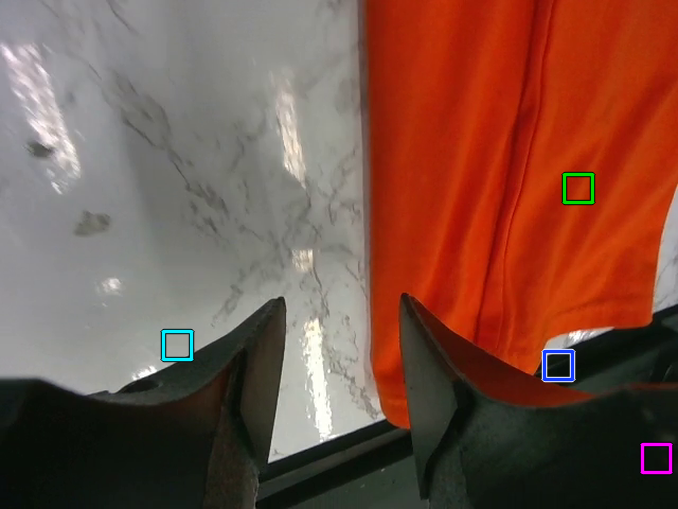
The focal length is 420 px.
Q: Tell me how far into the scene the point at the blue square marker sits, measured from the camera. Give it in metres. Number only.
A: 0.289
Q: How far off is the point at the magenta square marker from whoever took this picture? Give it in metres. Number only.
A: 0.031
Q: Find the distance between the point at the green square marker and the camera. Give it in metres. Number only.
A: 0.192
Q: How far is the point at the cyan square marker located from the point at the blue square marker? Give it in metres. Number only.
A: 0.254
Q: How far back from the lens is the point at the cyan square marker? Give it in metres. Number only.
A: 0.158
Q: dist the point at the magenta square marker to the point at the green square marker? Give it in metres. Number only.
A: 0.188
